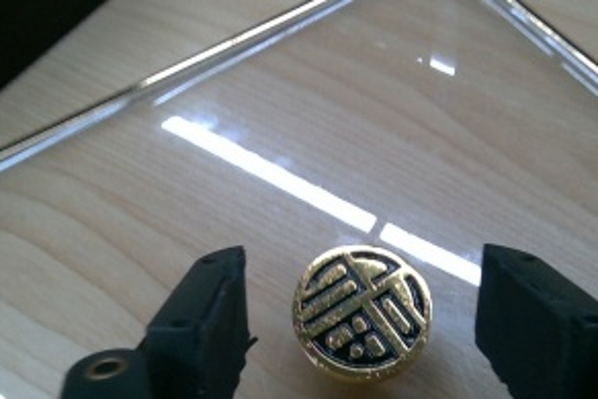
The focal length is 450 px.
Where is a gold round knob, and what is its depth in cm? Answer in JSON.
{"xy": [363, 297], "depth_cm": 9.0}
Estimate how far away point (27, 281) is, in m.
0.14
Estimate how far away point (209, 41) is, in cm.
18.2
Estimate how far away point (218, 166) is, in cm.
15.7
